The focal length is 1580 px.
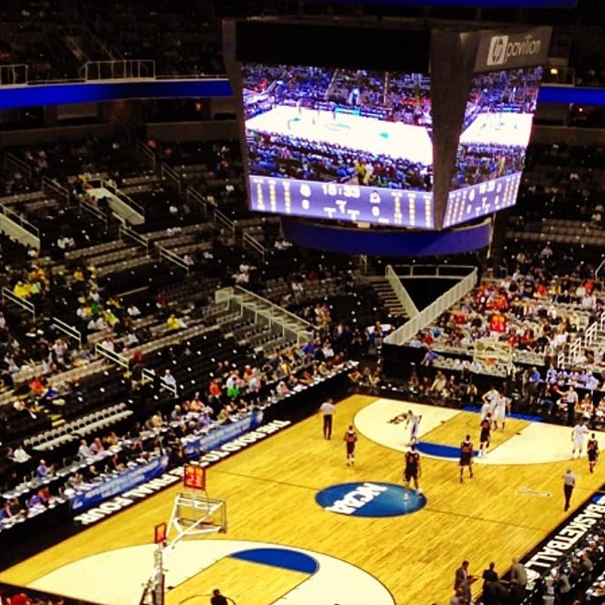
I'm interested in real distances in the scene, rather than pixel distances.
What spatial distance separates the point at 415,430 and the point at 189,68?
19.1 meters

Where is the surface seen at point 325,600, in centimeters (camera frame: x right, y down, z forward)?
(40, 523, 2789)

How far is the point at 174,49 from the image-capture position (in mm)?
50863

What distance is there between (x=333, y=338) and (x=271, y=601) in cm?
1655

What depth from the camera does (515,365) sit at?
138ft

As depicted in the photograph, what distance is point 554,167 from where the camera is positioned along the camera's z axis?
2117 inches

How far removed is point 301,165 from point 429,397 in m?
11.9

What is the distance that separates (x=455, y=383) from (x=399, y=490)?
7.99m

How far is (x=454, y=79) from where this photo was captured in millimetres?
29297

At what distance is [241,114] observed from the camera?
3182 centimetres

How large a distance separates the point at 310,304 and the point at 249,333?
10.5 ft

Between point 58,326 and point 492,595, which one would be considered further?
point 58,326

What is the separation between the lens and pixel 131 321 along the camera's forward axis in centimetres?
4050

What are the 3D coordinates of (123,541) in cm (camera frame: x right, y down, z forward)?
(-345, 461, 3063)

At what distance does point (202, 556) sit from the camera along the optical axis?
30.2 meters

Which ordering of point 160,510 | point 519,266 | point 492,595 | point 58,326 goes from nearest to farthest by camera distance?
point 492,595, point 160,510, point 58,326, point 519,266

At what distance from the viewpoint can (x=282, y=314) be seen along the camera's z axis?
44485 mm

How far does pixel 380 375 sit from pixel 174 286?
6.15m

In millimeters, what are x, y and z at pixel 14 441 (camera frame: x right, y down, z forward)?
(-6094, 2933, 33578)

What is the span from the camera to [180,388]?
126ft

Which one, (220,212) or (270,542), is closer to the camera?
(270,542)

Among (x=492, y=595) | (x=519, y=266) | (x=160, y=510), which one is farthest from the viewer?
(x=519, y=266)

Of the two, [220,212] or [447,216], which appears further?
[220,212]
